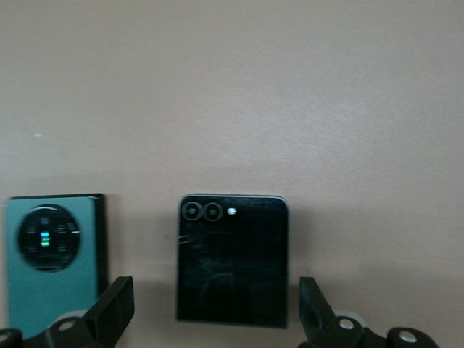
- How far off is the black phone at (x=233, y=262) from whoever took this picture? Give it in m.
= 0.177
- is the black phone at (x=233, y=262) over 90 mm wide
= no
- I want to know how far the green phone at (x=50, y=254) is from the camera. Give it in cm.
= 19.3
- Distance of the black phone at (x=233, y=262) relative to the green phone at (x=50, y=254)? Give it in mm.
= 128
